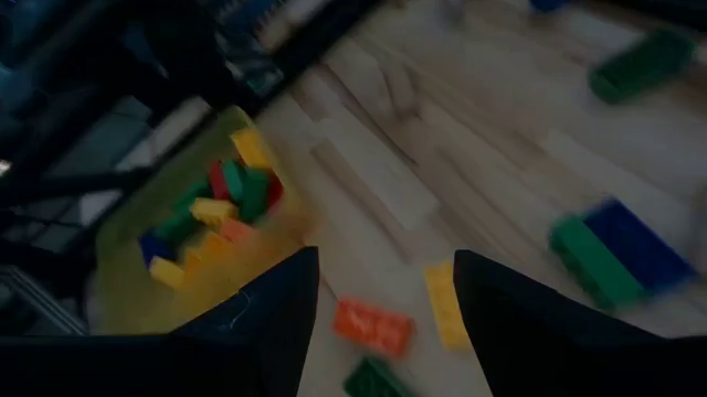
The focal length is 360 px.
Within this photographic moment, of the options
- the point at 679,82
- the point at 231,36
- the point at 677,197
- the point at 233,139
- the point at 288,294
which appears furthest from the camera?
the point at 231,36

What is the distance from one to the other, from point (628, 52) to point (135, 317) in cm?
55.6

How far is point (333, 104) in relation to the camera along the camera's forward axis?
465 mm

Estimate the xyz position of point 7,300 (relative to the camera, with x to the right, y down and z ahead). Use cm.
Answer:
(-58.5, 16.7, 59.5)

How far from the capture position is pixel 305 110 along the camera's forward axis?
1.587 feet

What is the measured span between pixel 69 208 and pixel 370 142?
607 millimetres

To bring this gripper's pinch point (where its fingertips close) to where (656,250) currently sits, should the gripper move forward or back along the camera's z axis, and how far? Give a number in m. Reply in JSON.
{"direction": "forward", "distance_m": 0.119}

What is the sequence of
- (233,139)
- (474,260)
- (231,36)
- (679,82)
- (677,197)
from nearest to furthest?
1. (474,260)
2. (677,197)
3. (679,82)
4. (233,139)
5. (231,36)

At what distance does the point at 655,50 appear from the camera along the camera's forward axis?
28.5 cm

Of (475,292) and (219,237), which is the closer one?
(475,292)

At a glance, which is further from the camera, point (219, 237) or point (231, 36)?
point (231, 36)

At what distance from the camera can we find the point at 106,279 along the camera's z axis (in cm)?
41.9

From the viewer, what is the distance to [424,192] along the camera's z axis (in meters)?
0.350

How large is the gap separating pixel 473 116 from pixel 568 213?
134 mm

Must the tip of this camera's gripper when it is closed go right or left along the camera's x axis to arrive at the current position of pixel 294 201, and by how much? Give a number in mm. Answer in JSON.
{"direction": "left", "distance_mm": 76}

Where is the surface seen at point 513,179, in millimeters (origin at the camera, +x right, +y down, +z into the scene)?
(137, -19, 316)

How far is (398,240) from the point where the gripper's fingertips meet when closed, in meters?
0.234

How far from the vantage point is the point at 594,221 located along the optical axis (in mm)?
250

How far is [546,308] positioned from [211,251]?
384 mm

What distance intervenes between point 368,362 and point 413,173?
18.2 cm

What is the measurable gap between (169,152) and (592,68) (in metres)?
0.573

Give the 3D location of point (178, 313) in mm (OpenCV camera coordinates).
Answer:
(-191, 121, 380)

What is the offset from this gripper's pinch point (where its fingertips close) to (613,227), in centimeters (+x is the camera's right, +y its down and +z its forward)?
(16.5, 0.0, 13.5)

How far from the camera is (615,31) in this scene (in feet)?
1.089

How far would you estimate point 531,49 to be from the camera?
36.5 cm

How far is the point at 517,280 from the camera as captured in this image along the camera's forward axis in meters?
0.082

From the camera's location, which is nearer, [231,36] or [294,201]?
[294,201]
